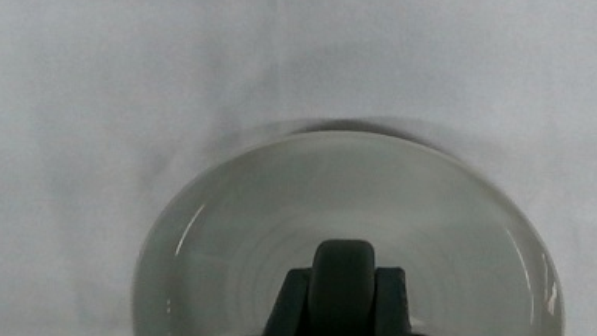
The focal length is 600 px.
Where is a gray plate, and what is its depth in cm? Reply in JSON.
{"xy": [228, 234], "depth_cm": 25.3}
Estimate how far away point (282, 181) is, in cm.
24.7
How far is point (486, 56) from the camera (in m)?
0.236
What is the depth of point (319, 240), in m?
0.256
